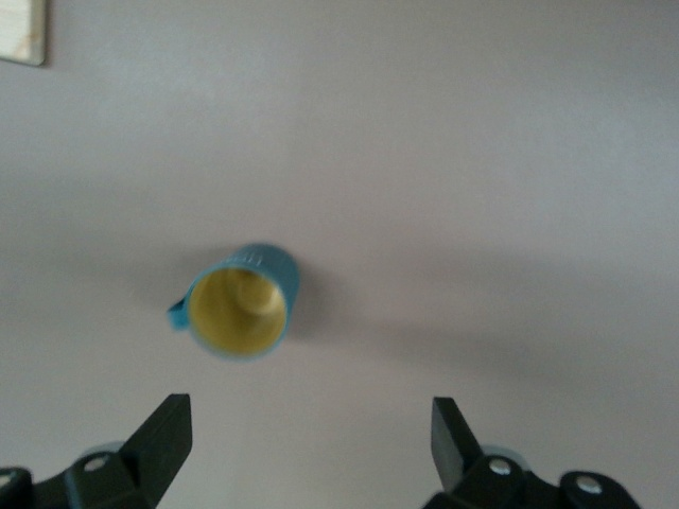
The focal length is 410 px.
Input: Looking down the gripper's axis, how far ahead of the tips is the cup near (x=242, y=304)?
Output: 25.8 cm
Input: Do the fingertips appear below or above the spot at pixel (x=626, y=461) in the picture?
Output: Above
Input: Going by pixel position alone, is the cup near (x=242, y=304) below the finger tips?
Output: No
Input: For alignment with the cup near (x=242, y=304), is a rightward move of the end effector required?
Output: No
